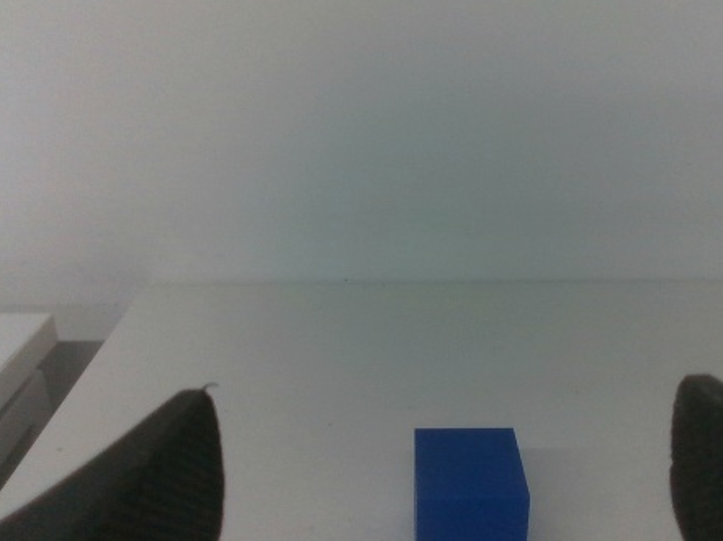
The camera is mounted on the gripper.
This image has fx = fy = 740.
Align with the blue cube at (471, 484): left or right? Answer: Right
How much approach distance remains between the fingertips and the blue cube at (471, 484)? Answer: Roughly 169mm
